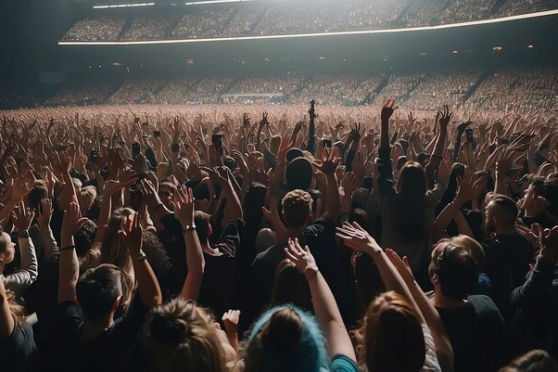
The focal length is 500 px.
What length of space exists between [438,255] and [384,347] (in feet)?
3.24

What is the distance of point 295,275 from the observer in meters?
2.85

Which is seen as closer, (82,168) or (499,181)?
(499,181)

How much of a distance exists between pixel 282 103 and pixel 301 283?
36.4 meters

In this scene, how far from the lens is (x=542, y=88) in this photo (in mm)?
27925

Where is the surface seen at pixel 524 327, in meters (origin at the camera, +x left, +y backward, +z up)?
(-1.62, -3.28, -0.93)

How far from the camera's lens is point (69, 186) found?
481 centimetres

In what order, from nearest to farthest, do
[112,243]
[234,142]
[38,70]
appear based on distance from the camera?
1. [112,243]
2. [234,142]
3. [38,70]

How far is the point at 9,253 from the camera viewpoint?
3216 mm

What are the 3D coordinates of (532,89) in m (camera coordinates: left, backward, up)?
(-14.42, -28.32, 5.48)

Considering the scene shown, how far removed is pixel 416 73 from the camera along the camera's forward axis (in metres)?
37.9

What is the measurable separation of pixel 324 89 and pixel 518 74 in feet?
48.0

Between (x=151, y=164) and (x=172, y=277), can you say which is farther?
(x=151, y=164)

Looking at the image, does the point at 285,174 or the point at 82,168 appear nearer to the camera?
the point at 285,174

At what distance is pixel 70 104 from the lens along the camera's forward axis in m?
46.9

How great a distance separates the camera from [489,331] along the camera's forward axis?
2.76 meters

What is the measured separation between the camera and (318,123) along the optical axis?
43.6 ft

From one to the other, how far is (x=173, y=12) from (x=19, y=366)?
57382 mm

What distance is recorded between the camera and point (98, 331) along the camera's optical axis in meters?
2.57

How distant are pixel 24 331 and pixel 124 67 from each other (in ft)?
176

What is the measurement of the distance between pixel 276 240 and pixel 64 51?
182 ft

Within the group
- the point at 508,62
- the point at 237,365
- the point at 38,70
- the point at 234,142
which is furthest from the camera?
the point at 38,70

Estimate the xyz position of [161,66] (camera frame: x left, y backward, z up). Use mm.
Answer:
(12106, -51499, 12344)
